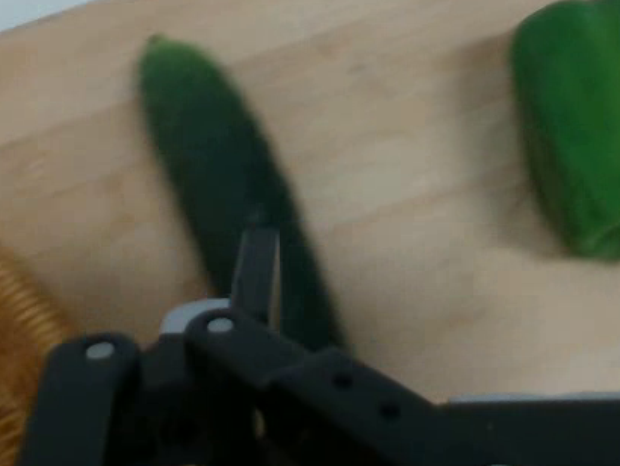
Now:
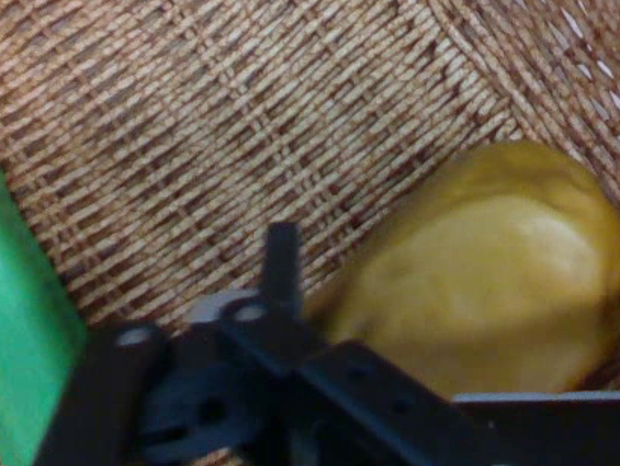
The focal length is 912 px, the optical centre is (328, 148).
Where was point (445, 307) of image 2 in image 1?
out of view
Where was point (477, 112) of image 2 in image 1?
out of view
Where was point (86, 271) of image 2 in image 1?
out of view
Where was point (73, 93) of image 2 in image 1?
out of view
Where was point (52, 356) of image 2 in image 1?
out of view
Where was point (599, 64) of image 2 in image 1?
out of view
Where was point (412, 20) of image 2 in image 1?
out of view
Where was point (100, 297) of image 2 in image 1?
out of view
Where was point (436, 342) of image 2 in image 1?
out of view
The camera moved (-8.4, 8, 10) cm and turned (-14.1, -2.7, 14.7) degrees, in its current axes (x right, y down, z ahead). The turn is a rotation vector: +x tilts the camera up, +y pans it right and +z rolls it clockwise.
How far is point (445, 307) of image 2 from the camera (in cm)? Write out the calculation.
Match in image 1: out of view, so can't triangulate
Depth by eye ≈ 17.9 cm
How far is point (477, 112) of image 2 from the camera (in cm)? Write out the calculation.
Match in image 1: out of view, so can't triangulate
Depth by eye ≈ 22.3 cm
